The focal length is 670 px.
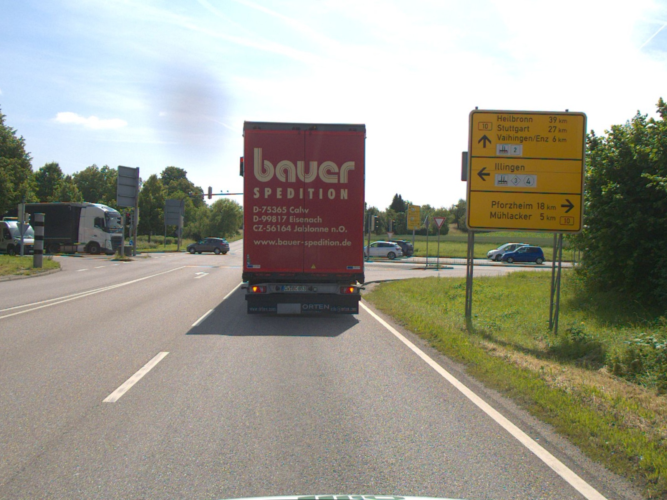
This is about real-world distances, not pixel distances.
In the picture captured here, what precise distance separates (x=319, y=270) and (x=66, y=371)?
6.77 m

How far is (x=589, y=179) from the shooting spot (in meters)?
16.7

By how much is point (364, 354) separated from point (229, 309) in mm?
6531

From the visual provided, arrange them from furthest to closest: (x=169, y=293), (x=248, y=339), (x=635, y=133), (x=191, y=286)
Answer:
1. (x=191, y=286)
2. (x=169, y=293)
3. (x=635, y=133)
4. (x=248, y=339)

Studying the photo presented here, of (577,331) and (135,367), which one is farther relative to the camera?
(577,331)

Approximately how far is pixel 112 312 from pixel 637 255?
11.8m

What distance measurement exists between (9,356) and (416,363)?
542 centimetres

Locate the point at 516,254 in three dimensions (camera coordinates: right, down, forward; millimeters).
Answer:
(15252, 346, 56642)

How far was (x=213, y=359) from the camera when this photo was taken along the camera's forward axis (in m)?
8.94

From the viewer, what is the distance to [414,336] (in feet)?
37.5

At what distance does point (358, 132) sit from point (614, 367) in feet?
21.1

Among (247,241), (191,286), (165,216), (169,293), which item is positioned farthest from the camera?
(165,216)

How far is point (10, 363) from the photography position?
8280 mm

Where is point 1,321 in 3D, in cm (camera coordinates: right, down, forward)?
(-619, 127, 1241)

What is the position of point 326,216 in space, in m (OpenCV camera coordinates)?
(-0.14, -0.66, 14.04)

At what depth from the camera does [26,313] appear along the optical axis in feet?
45.3

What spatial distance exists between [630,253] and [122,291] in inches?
548

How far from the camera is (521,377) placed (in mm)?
7685

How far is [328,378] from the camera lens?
307 inches

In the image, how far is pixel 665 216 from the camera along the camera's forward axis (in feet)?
49.3

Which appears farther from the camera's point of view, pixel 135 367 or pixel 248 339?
pixel 248 339

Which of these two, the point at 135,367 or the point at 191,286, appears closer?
the point at 135,367

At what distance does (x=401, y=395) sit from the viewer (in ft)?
22.8
